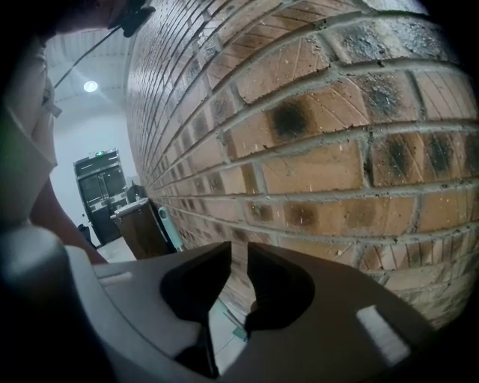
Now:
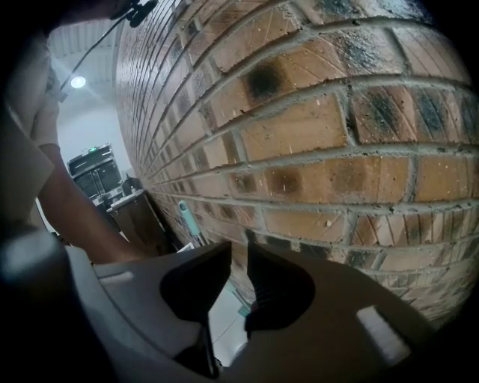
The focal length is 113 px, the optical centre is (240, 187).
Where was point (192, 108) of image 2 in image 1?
[210, 134]
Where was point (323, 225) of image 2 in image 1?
[334, 254]
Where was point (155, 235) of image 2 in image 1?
[157, 245]
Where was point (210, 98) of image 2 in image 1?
[231, 127]
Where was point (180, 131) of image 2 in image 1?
[195, 152]
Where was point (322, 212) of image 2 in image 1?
[335, 243]
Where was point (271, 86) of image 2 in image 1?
[297, 126]
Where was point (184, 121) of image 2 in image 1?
[200, 144]
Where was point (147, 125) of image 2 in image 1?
[158, 139]
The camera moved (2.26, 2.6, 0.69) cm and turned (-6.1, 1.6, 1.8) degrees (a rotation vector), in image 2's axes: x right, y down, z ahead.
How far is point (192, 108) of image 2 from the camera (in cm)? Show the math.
Match in image 1: (210, 134)
Lens distortion: too large to triangulate
Depth ≈ 16.9 cm
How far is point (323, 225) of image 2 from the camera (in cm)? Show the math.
Match in image 1: (334, 254)
Lens distortion: too large to triangulate
Depth ≈ 12.0 cm
